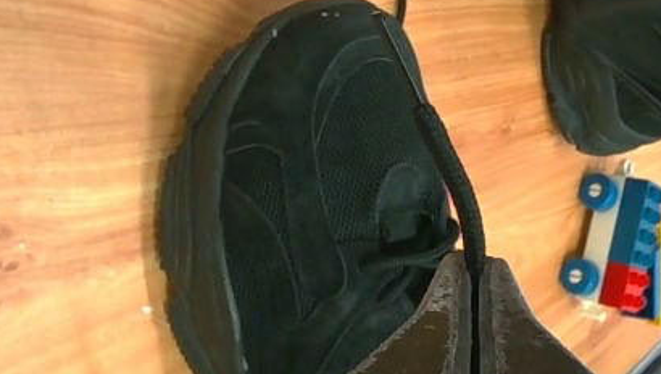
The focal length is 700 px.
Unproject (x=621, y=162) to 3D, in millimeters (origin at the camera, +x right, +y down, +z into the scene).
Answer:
(217, -19, 493)

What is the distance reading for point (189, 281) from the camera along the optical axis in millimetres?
269

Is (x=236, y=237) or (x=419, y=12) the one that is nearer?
(x=236, y=237)

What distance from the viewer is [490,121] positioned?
1.339 ft

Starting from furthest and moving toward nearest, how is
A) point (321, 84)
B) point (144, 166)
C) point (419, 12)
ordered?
point (419, 12), point (144, 166), point (321, 84)

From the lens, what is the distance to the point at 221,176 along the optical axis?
0.26 meters

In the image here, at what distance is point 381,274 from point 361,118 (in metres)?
0.06

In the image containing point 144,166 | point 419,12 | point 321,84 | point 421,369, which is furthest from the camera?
point 419,12

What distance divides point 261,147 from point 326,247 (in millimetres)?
41

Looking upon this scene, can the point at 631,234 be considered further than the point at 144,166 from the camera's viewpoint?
Yes

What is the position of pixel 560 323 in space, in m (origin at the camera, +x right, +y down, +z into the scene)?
(0.170, 0.102, 0.498)

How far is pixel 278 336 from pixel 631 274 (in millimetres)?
309

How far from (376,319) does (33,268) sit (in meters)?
0.11

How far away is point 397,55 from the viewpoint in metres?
0.26

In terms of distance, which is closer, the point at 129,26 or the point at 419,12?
the point at 129,26

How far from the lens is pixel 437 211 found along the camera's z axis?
0.887ft

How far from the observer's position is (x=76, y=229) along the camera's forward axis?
0.26 metres

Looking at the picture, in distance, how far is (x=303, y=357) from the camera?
0.26 meters

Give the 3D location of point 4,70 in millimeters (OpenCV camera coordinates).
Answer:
(-97, -36, 239)

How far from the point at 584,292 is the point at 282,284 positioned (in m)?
0.30

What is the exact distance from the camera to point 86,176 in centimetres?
26.0

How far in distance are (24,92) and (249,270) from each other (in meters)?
0.09

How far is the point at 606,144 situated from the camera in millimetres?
438
